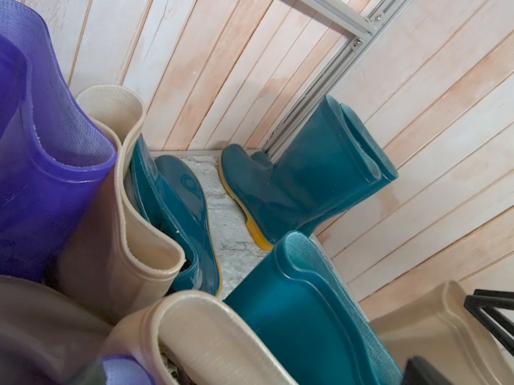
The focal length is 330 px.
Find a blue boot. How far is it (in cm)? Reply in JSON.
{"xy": [333, 168], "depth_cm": 54.1}
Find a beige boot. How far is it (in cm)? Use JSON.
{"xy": [120, 261], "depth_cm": 21.0}
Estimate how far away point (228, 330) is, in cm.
15.8
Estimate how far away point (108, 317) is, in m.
0.321
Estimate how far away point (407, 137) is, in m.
0.720
